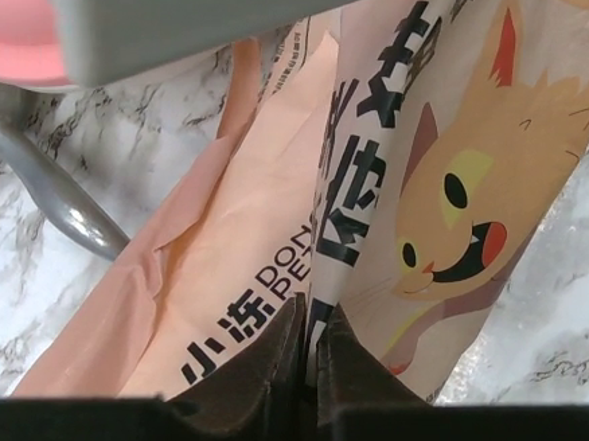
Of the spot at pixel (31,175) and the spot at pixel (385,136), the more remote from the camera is the spot at pixel (31,175).
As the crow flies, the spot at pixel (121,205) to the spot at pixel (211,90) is 3 in.
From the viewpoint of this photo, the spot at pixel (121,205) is 11 in away.
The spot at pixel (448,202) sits 6 in from the camera.
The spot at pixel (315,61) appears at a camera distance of 8 in.
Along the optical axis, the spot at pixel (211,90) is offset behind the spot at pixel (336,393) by 8 in.
